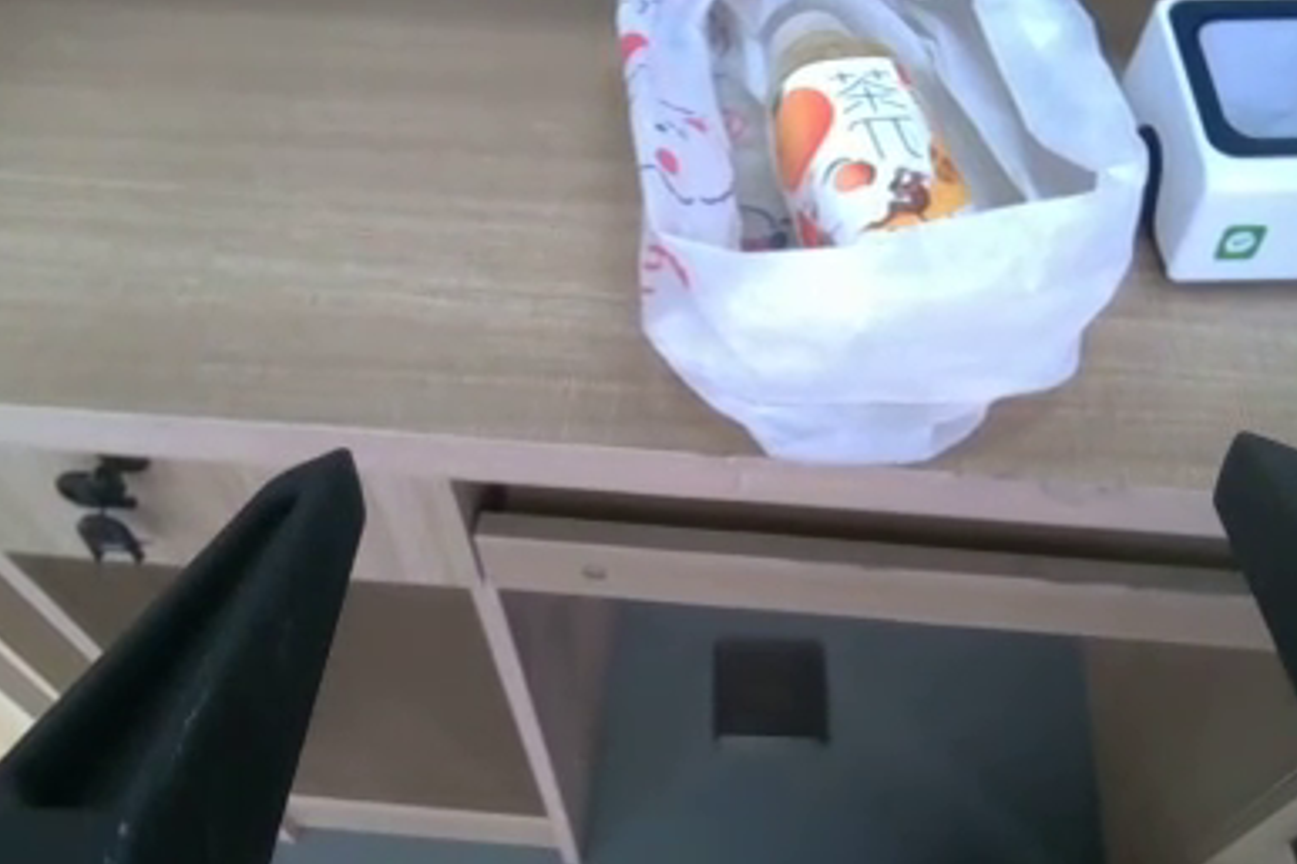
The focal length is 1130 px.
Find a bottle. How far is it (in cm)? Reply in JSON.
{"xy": [871, 183], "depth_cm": 41.5}
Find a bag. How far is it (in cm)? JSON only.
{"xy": [858, 344], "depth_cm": 37.1}
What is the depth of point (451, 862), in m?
1.043
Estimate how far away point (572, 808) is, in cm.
93.7
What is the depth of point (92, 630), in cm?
68.8
